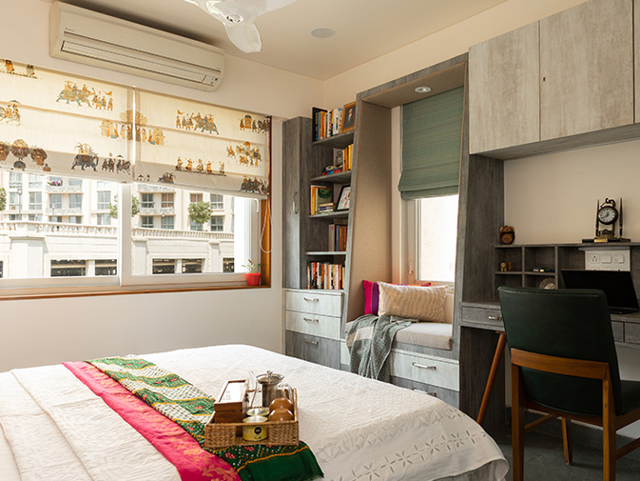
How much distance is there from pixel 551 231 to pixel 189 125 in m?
2.81

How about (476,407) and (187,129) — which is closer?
(476,407)

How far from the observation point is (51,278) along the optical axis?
3532 mm

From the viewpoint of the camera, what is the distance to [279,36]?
3885 millimetres

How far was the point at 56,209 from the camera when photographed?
11.7ft

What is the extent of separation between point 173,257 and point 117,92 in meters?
1.30

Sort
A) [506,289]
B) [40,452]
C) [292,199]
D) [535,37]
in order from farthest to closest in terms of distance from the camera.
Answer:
[292,199], [535,37], [506,289], [40,452]

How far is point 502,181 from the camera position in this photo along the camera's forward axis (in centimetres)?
336

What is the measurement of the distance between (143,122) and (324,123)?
1478 mm

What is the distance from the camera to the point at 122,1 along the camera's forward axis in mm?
3390

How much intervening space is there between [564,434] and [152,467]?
7.36 ft

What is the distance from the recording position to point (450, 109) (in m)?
3.66

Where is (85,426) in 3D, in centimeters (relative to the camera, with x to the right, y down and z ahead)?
(-74, 58, 160)

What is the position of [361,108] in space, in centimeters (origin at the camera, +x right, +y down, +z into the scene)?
(33, -104, 394)

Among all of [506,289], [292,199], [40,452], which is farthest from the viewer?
[292,199]

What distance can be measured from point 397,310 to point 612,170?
1.61 meters

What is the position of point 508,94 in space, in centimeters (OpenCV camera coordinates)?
(111, -86, 291)

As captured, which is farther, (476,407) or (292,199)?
(292,199)

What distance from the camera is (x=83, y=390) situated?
1989mm

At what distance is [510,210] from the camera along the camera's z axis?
332 centimetres

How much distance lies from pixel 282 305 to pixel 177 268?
3.23 ft

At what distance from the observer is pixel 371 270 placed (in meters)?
3.95

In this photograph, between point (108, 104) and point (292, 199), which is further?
point (292, 199)
